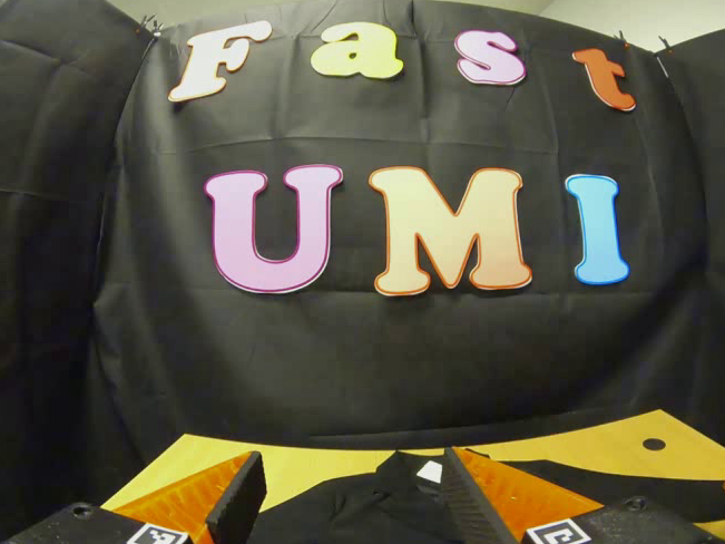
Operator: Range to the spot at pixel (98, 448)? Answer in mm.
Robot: Approximately 609 millimetres.
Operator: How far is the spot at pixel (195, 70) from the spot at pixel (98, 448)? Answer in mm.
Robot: Approximately 1181 millimetres.
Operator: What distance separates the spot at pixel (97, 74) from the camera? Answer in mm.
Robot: Approximately 582 millimetres.
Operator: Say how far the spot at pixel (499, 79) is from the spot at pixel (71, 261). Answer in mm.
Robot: Approximately 1120 millimetres.
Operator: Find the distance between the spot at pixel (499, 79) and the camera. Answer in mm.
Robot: Approximately 686 millimetres.
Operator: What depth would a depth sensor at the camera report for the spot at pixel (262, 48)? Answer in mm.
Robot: Approximately 734 millimetres.
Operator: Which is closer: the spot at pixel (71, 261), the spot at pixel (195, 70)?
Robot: The spot at pixel (71, 261).
